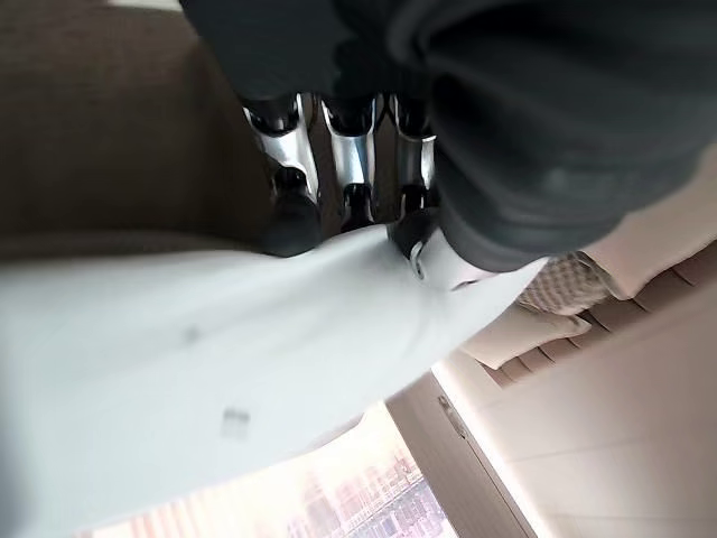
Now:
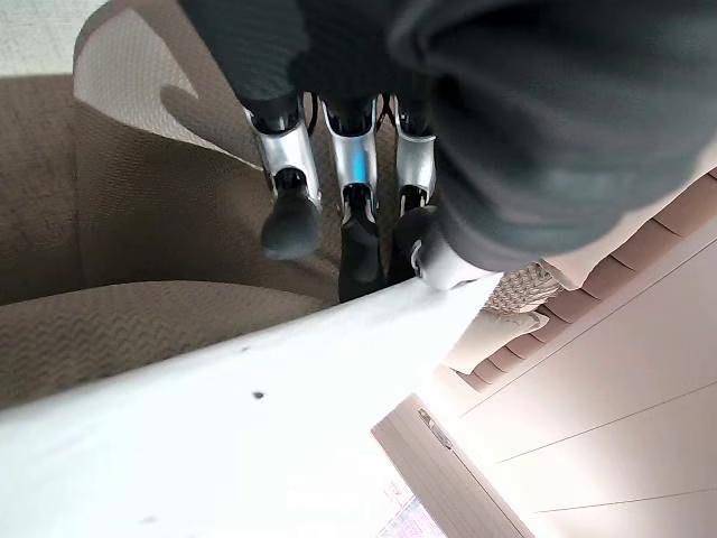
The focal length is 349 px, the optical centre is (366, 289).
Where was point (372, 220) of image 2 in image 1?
on the gripper
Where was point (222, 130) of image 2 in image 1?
hidden
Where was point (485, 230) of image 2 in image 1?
on the gripper
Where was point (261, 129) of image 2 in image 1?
on the gripper
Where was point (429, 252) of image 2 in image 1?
on the gripper
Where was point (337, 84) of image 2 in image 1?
on the gripper
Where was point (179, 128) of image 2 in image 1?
hidden
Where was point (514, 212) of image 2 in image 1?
on the gripper
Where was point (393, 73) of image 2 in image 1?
on the gripper
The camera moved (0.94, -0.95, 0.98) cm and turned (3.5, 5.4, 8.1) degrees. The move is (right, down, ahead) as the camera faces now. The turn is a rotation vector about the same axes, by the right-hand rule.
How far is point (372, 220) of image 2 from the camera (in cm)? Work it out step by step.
In image 1: it moves with the camera, so can't triangulate
Estimated depth ≈ 14.7 cm
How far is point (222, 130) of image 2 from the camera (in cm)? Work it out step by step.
In image 1: hidden, so can't triangulate
Estimated depth ≈ 17.0 cm
